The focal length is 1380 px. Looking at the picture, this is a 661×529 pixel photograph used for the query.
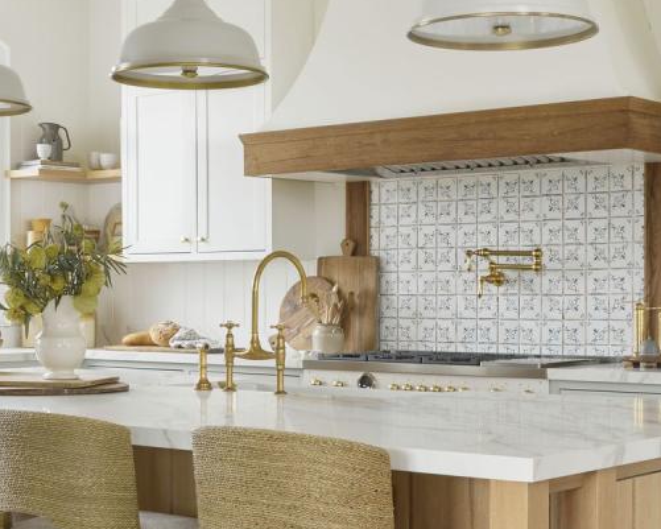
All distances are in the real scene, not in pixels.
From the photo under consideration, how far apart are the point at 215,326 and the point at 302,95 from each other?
1.38 metres

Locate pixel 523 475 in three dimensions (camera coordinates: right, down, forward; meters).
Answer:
(0.31, 0.35, 2.28)

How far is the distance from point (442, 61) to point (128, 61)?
7.04ft

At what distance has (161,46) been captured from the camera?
3.52 metres

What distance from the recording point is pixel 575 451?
2409mm

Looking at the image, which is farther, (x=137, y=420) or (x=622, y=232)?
(x=622, y=232)

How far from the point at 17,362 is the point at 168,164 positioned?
1.18 metres

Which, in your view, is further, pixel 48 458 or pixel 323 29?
pixel 323 29

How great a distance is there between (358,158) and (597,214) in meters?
0.98

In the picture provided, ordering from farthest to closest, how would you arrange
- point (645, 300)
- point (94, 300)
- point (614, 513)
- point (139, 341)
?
point (139, 341) → point (645, 300) → point (94, 300) → point (614, 513)

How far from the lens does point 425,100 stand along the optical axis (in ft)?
18.0

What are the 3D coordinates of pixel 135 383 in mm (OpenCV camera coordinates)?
(-581, 354, 4071)

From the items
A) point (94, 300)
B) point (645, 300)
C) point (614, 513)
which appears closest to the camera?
point (614, 513)

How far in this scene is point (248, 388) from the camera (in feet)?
13.5

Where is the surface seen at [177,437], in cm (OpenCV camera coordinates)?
(-30, 34, 270)

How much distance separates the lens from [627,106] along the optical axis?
4.92m

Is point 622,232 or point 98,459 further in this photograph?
point 622,232

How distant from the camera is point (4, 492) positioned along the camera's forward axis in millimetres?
2679

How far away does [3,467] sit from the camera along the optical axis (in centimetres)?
267

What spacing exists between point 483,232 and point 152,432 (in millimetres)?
3382

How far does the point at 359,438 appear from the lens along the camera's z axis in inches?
99.6

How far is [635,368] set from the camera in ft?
16.6

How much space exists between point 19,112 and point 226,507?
2157mm
